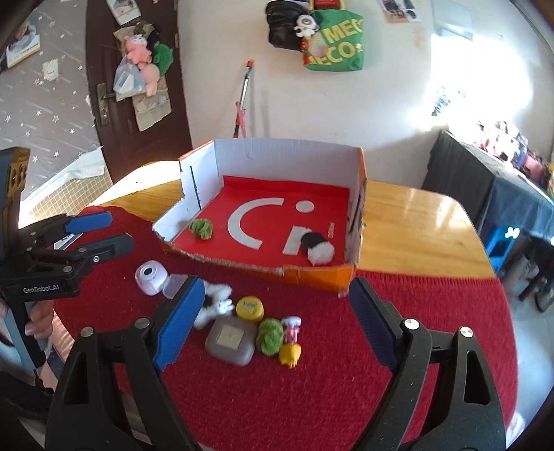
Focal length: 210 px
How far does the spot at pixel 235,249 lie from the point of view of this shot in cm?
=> 30.1 centimeters
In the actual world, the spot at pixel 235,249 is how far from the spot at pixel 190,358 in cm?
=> 16.3 centimeters
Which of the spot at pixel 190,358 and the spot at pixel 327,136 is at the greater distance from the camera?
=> the spot at pixel 327,136
